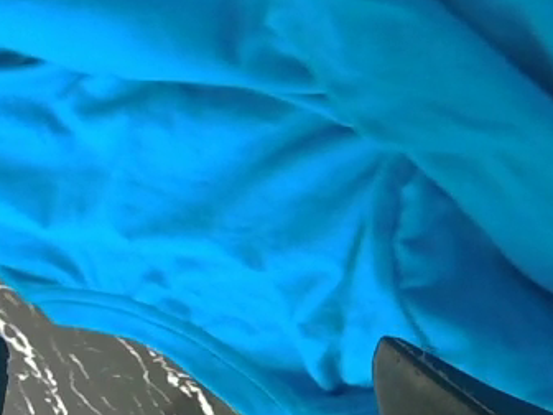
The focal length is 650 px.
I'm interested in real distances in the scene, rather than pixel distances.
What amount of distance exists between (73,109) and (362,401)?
0.541ft

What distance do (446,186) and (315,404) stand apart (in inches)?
4.57

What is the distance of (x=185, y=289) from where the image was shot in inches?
11.30

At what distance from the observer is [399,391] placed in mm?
133

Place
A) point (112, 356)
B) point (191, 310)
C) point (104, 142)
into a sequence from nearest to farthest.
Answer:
point (104, 142) → point (191, 310) → point (112, 356)

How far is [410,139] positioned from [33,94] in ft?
0.548

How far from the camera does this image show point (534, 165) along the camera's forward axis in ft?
0.574

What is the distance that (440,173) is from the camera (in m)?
0.189

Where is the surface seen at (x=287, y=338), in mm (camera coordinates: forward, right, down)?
(267, 4, 54)

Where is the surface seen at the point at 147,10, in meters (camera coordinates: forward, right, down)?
(0.211, -0.042, -0.063)

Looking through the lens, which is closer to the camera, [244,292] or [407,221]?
[407,221]

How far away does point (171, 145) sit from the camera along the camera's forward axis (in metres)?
0.234

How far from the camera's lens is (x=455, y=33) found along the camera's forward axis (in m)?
0.168

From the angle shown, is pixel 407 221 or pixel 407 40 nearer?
pixel 407 40

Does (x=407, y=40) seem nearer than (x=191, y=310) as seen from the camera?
Yes

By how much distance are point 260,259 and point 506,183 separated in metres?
0.088

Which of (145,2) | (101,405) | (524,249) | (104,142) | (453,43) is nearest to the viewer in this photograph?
(453,43)

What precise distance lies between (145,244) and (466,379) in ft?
0.522

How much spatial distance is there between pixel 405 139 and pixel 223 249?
83mm

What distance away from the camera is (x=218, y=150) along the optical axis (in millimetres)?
230

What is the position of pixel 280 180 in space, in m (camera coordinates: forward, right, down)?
(0.227, 0.001, -0.009)

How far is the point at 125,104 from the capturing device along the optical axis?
0.241 meters

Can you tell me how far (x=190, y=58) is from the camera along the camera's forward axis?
211mm
